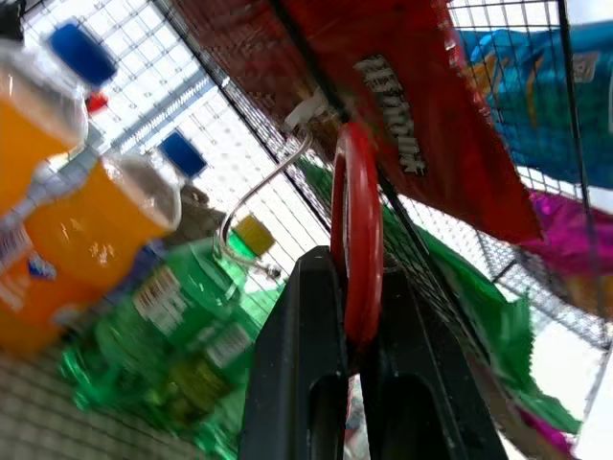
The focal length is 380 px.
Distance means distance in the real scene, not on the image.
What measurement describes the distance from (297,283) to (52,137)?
170 millimetres

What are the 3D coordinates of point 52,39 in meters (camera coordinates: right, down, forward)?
(-0.118, -0.088, 0.172)

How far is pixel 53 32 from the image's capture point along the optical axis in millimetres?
174

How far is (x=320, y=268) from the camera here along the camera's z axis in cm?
7.6

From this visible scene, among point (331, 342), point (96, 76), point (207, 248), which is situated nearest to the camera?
point (331, 342)

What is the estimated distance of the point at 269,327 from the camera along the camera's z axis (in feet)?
0.223

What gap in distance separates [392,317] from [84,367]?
24.1 cm

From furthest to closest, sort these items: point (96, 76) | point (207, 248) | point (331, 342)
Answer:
point (207, 248) > point (96, 76) > point (331, 342)

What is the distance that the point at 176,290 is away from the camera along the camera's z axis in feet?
0.750

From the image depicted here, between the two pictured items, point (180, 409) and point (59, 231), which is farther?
point (180, 409)

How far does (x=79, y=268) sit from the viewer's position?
0.652 ft

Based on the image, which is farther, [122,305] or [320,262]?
[122,305]

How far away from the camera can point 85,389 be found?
23.5 centimetres

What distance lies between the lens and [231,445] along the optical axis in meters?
0.317

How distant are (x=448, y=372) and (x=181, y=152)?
0.640 feet

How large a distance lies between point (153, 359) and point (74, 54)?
176 millimetres

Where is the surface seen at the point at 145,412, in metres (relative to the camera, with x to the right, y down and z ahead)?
(-0.118, 0.133, 0.273)

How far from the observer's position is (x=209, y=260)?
9.55 inches

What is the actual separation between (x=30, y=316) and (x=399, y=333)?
0.210m

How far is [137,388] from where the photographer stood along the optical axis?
0.811 ft

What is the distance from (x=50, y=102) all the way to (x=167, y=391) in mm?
201

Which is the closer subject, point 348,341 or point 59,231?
point 348,341

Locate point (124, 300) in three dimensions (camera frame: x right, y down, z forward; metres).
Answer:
(-0.115, 0.044, 0.236)
